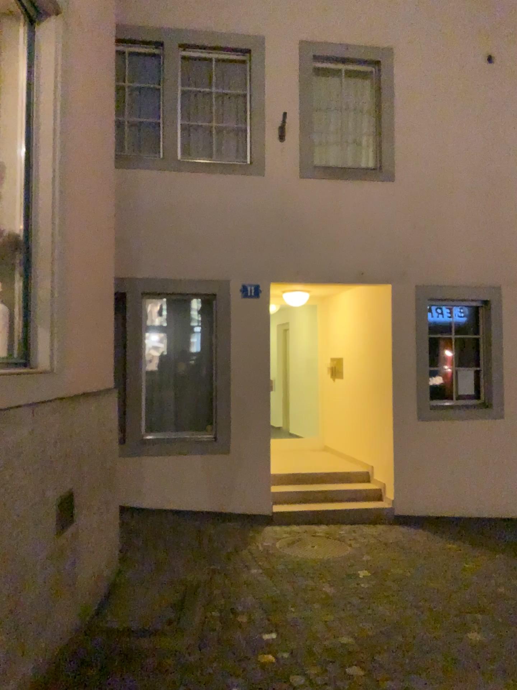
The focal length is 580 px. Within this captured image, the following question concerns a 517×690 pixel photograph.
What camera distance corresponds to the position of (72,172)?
11.8ft

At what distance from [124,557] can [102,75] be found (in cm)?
368

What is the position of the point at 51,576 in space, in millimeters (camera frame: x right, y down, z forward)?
(-1046, 1213, 2922)

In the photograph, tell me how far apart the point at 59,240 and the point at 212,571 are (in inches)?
109

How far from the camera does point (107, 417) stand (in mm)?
4414

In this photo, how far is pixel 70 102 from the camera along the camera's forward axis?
3.61m

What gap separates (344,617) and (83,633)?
1.60m

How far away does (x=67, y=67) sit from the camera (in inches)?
136

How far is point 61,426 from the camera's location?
3170mm

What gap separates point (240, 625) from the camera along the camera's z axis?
3521mm

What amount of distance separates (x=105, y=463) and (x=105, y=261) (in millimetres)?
1511

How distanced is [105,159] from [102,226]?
1.65 ft

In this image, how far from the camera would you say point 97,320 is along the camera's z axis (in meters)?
4.10

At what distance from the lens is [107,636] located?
3.36 metres

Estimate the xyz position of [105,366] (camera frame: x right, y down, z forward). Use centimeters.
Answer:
(-114, 22, 431)

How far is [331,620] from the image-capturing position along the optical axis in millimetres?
3615

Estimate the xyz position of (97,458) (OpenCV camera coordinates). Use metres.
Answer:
(-1.11, 0.83, 3.99)
